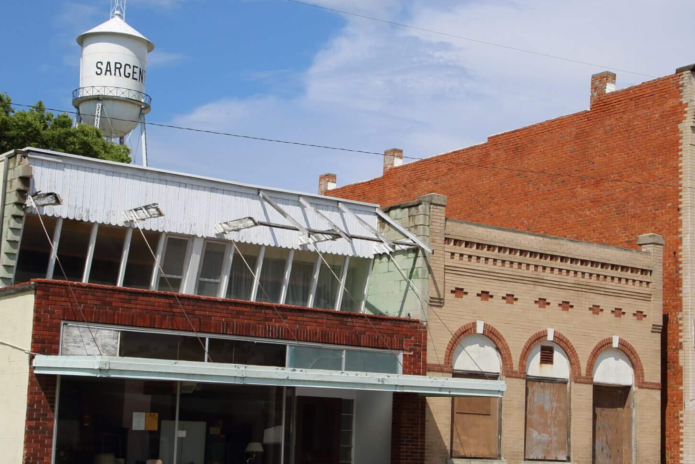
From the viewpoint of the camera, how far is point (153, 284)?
21.5 m

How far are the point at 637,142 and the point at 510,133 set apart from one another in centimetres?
504

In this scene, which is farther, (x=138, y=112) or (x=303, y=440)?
(x=138, y=112)

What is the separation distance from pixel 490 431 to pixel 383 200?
15.7 meters

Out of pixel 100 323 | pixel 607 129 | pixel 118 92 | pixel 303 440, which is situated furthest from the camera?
pixel 118 92

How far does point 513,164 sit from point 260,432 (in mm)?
14902

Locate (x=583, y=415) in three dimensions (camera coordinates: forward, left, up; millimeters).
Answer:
(25444, -5221, -4053)

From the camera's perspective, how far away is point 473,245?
24.4m

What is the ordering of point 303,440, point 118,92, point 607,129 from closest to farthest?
point 303,440
point 607,129
point 118,92

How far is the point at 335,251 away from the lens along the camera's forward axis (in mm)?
23907

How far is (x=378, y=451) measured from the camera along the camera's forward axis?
76.2ft

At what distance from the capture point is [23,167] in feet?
65.8

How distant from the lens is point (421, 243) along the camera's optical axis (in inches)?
926

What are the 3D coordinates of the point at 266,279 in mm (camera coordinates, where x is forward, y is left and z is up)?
(23287, 1616, -945)

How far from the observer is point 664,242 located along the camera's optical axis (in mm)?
28119

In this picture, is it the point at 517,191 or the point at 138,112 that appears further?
the point at 138,112

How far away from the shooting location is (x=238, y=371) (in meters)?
18.0

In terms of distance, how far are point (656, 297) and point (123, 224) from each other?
12992 mm

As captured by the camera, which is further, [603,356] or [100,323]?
[603,356]

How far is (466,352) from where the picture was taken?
78.9 ft

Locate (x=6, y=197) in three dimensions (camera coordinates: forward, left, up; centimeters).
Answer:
(2019, 588, 59)

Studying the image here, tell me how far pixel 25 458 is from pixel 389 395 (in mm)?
7592

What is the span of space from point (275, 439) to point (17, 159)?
6743 millimetres
